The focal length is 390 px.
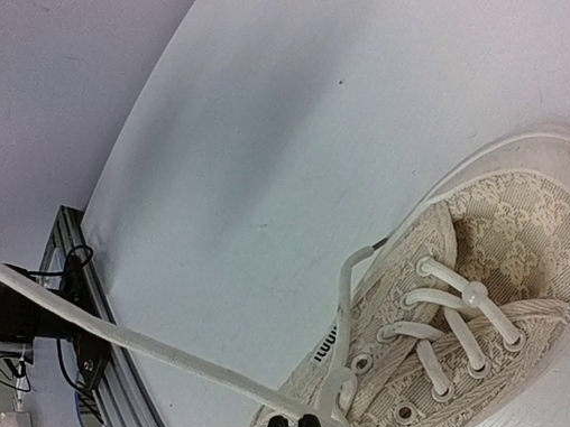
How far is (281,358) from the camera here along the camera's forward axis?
24.5 centimetres

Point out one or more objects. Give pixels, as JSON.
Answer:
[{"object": "shoe", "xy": [494, 289]}]

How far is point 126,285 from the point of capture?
40.7 centimetres

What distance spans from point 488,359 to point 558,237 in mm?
52

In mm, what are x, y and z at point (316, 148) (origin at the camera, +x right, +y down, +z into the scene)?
(22, -46, 268)

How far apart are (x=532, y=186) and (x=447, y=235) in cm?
3.9

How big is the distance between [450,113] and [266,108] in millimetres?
158

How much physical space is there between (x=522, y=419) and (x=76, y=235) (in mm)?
584

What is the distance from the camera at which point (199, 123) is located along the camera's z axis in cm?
38.0

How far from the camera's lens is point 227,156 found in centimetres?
33.4

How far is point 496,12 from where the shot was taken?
7.77 inches

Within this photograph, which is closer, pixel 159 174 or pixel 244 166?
pixel 244 166

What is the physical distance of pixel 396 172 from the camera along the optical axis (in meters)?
0.222

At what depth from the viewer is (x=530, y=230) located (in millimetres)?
130

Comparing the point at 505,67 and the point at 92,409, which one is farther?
the point at 92,409

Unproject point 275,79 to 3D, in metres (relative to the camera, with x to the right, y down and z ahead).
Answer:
(-0.009, -0.115, 0.318)

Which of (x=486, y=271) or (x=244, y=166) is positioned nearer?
(x=486, y=271)

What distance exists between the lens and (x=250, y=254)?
0.286m
